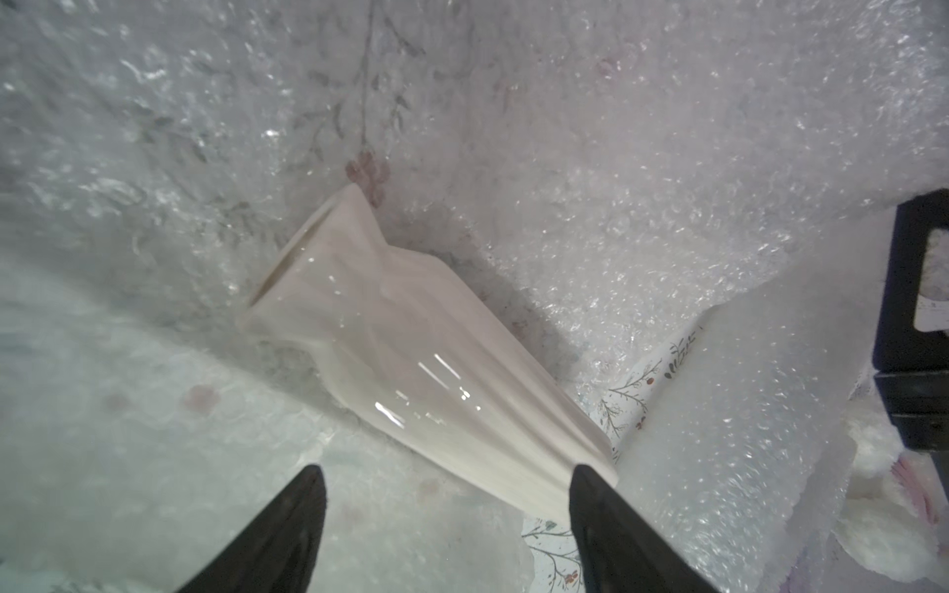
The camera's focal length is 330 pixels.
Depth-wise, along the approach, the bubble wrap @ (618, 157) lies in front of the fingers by 12.0 centimetres.
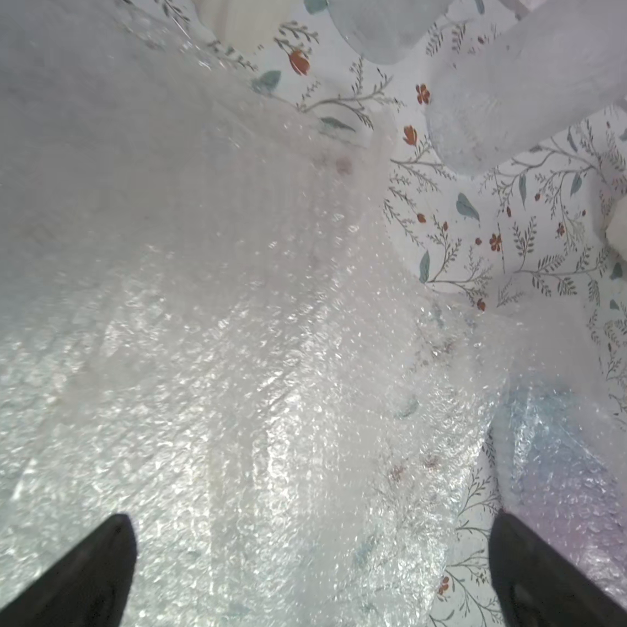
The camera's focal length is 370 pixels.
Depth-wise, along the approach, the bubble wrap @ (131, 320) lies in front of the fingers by 12.3 centimetres.
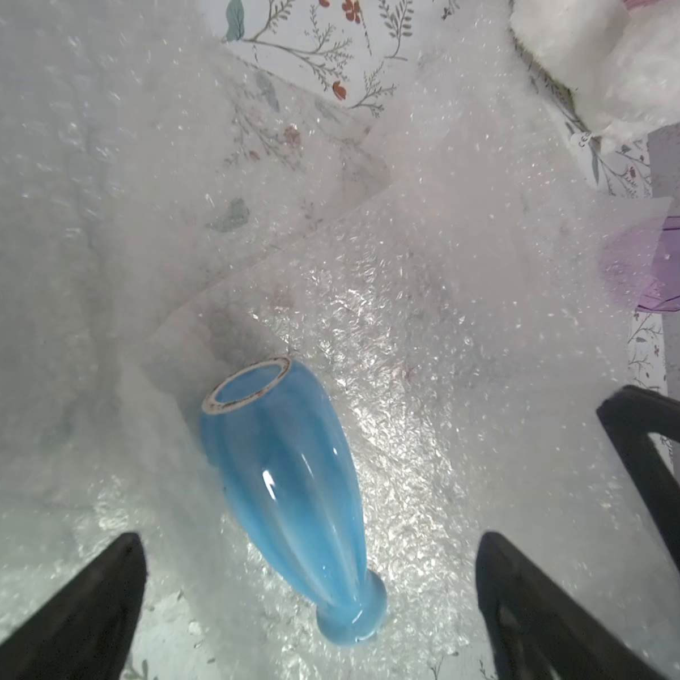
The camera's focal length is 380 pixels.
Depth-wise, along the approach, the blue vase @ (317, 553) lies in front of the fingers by 3.8 centimetres.
